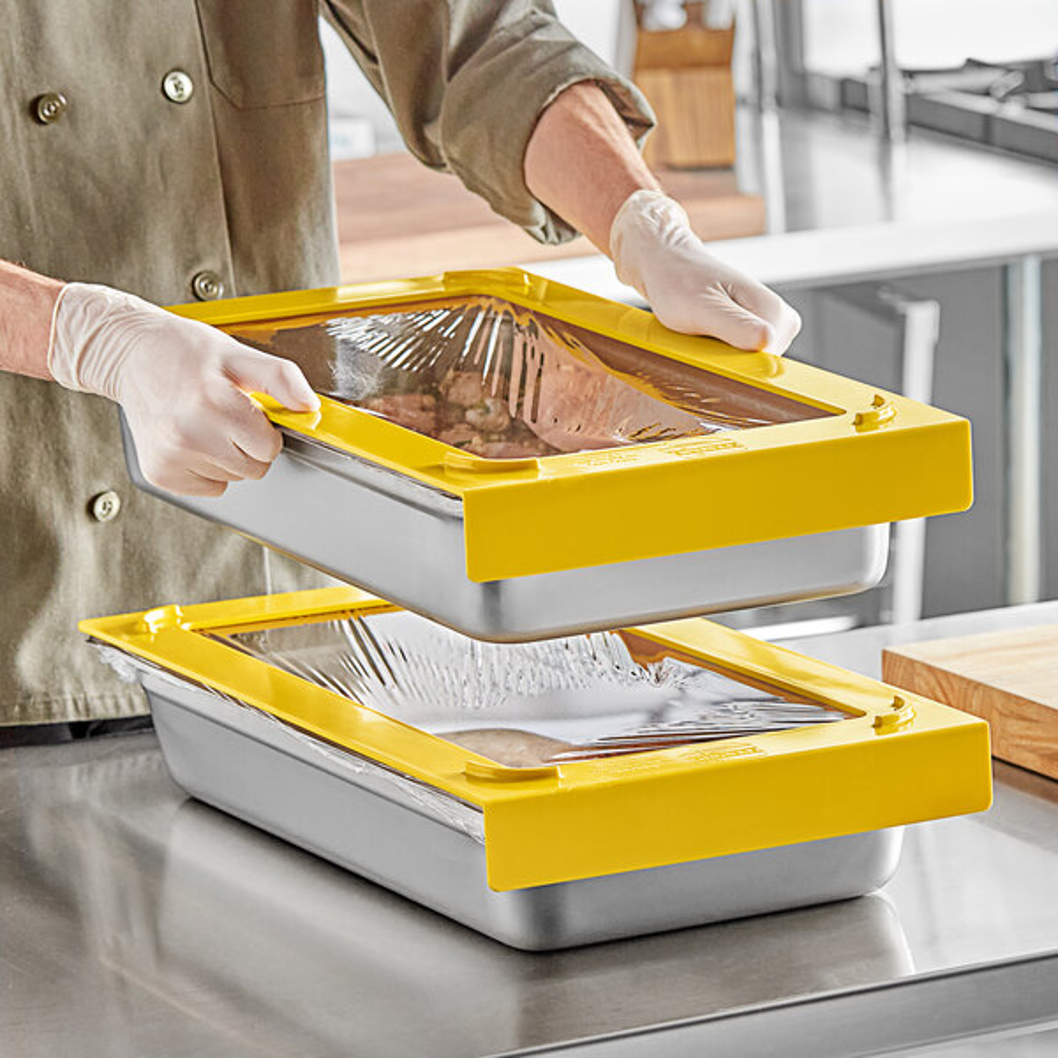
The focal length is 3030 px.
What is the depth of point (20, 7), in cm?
228.0
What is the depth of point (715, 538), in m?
1.76
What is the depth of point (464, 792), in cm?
177.5
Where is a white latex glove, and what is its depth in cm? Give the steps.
Location: (175, 388)
Edges: (55, 311), (277, 452)
Span in pixels = √((277 − 55)² + (452 − 311)²) = 263 px
Actual span ≈ 16.6 cm
Distance = focal length × actual span ÷ span in pixels = 3030 × 16.6 ÷ 263 = 191.2 cm
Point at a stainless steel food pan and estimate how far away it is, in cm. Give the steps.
Location: (545, 605)
Edges: (133, 478), (873, 584)
Span in pixels = √((873 − 133)² + (584 − 478)²) = 748 px
Actual span ≈ 44.1 cm
Distance = focal length × actual span ÷ span in pixels = 3030 × 44.1 ÷ 748 = 178.6 cm
